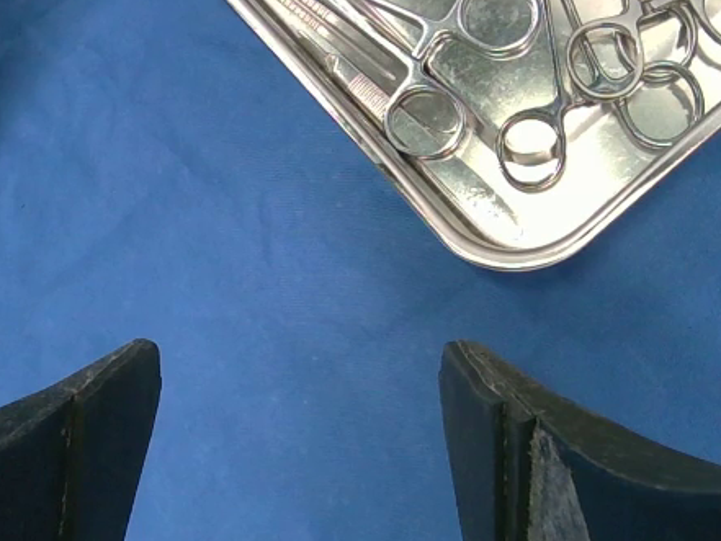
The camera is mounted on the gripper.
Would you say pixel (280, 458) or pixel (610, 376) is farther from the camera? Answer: pixel (280, 458)
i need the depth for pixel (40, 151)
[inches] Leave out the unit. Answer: 11.9
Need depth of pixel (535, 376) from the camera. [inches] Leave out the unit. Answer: 8.8
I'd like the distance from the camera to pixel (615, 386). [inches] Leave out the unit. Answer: 8.5
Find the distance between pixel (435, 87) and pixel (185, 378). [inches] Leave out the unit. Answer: 6.1
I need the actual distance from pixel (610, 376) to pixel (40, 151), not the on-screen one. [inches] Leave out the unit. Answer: 10.6
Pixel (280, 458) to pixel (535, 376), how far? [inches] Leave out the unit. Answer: 4.1
